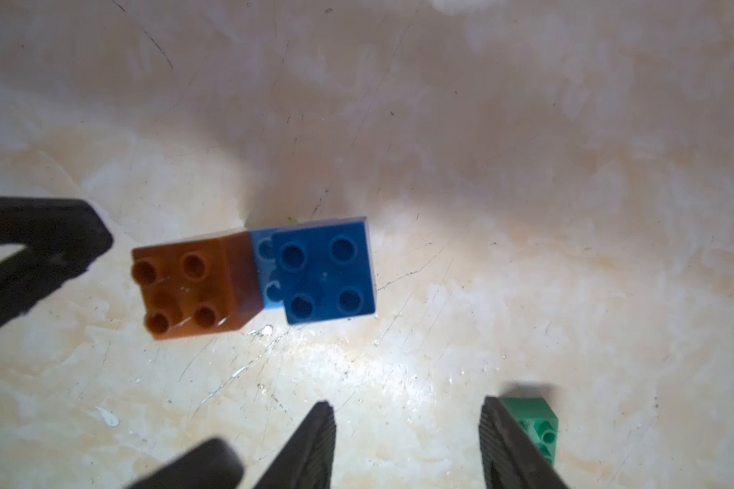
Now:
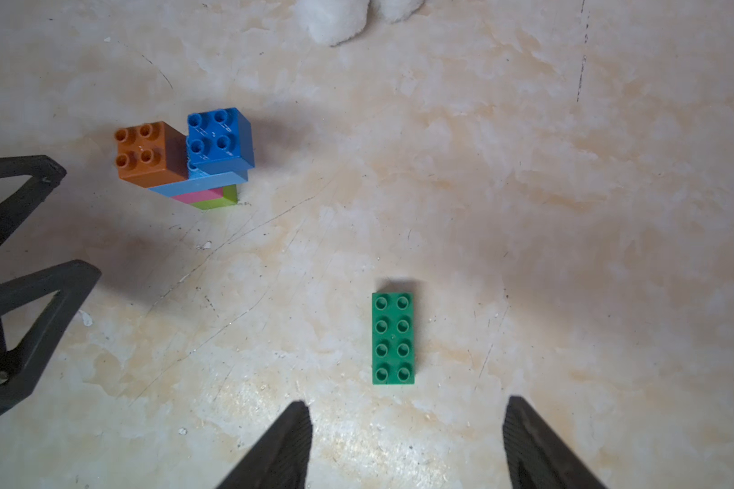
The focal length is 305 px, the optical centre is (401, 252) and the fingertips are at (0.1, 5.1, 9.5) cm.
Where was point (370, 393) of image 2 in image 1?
out of view
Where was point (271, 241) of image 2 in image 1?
[359, 329]
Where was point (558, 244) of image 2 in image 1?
[733, 348]
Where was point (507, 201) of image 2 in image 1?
[683, 290]
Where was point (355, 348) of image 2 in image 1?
[467, 457]
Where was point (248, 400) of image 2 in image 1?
out of view
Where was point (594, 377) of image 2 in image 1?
[730, 488]
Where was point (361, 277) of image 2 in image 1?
[480, 379]
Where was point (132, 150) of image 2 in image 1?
[175, 304]
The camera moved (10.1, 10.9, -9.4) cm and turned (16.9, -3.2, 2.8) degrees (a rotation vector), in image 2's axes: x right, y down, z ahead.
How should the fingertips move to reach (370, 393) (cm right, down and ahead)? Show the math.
Same point in image 1: out of view, so can't triangulate
Depth ≈ 24.7 cm
Right of the camera ≈ -2.5 cm
Down from the camera ≈ 10.7 cm
Offset = (right, down, depth) - fingertips = (-2.5, 10.7, 24.7) - (0.1, 5.1, 9.5) = (-2.6, 5.6, 15.2) cm
Would closing now pinch that exact spot? no
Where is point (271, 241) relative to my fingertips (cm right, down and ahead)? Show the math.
Same point in image 1: (359, 329)
Lens distortion: small
With the camera's turn undone = (359, 329) rotated by (-16.9, 3.2, -2.8) degrees = (379, 437)
Disparity in y = 437 - 241 = 196 px
Pixels from centre = 437 - 252 = 185 px
Depth = (focal length · move down - pixels from centre · move ahead) / disparity = (305 · 10.9 - 185 · (-9.4)) / 196 = (3324.5 - (-1739)) / 196 = 5063.5 / 196 = 25.8 cm
Right of the camera = (x - centre x) · depth / focal length = (271 - 401) · 25.8 / 305 = -11.0 cm
Down from the camera = (y - centre y) · depth / focal length = (241 - 252) · 25.8 / 305 = -0.9 cm
Offset = (right, down, depth) - fingertips = (-11.0, -0.9, 25.8) - (0.1, 5.1, 9.5) = (-11.1, -6.0, 16.3) cm
Would closing now pinch that exact spot? no
